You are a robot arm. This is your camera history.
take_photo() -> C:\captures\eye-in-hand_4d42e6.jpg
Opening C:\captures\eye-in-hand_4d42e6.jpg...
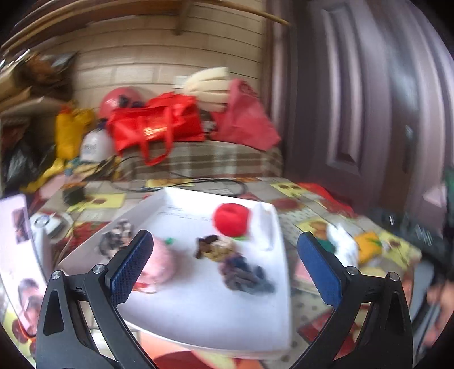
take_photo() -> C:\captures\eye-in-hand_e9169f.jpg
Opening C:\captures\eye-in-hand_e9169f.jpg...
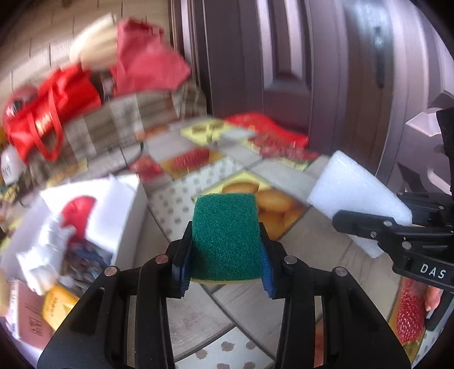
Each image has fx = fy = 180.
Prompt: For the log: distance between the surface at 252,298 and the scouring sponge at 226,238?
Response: approx 7.4 centimeters

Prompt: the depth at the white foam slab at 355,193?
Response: The white foam slab at 355,193 sits about 11.0 centimeters away.

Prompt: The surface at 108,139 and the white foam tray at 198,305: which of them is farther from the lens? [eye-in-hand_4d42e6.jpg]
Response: The surface at 108,139 is further.

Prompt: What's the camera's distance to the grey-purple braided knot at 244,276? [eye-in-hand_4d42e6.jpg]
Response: Somewhere near 17.9 centimeters.

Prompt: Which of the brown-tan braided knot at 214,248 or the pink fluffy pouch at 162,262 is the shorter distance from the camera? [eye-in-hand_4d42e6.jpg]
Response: The pink fluffy pouch is nearer.

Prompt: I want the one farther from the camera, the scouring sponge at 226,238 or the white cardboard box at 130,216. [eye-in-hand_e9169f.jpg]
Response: The white cardboard box is deeper.

